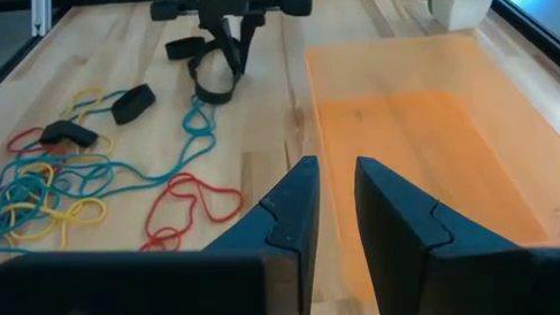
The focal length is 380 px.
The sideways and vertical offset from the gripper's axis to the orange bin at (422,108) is 12 cm right and 9 cm down.
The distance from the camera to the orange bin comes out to 42 cm.
